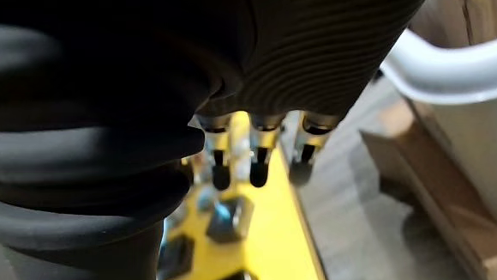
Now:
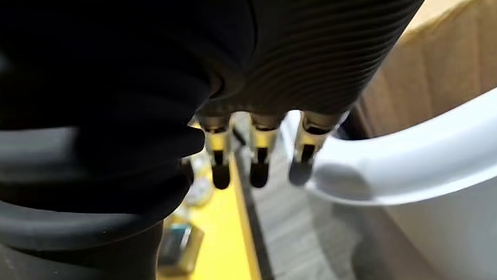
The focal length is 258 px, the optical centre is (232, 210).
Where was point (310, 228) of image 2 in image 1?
[357, 203]
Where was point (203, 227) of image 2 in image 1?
[253, 199]
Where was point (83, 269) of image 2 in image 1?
on the gripper
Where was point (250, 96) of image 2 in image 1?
on the gripper
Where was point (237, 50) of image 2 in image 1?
on the gripper
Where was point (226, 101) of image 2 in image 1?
on the gripper
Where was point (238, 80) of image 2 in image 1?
on the gripper
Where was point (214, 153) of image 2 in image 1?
on the gripper
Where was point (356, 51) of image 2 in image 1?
on the gripper
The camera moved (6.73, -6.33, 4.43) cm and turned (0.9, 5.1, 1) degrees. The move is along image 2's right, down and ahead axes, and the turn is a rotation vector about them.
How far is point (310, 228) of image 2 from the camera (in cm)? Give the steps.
In image 1: (357, 203)
Lens distortion: small
Without the rotation = (357, 203) rotated by (-0.9, -5.1, -1) degrees = (330, 205)
Shift in y = 205 - 228 = -23 px
Pixels from centre = 205 - 210 = -5 px
Depth = (focal length * move down - pixels from centre * move ahead) / shift = (258 * (-6.33) - (-5) * 4.43) / (-23) = (-1633.14 - (-22.15)) / (-23) = -1610.99 / (-23) = 70.0 cm
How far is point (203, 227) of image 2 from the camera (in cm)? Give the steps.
In image 1: (253, 199)
Lens distortion: small
Without the rotation = (253, 199) rotated by (-0.9, -5.1, -1) degrees = (230, 203)
Shift in x = 230 - 203 = 27 px
Pixels from centre = 230 - 232 = -2 px
Depth = (focal length * move right - pixels from centre * move ahead) / shift = (258 * 6.73 - (-2) * 4.43) / 27 = (1736.34 - (-8.86)) / 27 = 1745.2 / 27 = 64.6 cm
